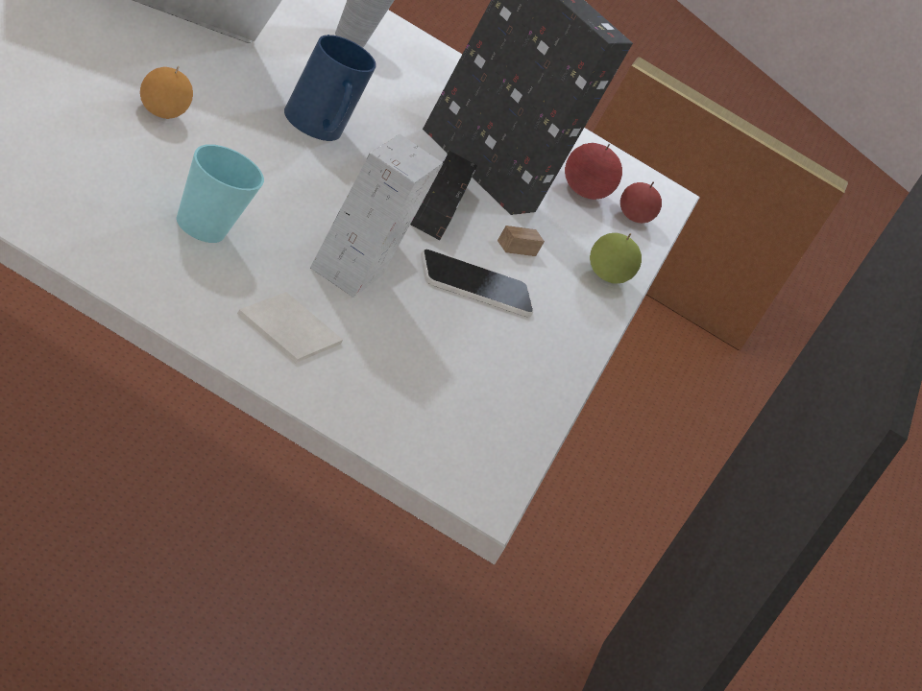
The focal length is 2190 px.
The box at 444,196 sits 2.9 m from the camera.
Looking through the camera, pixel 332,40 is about 2.9 m away.
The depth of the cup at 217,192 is 2.6 m.
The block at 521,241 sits 2.9 m from the camera.
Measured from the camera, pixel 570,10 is 2.9 m away.
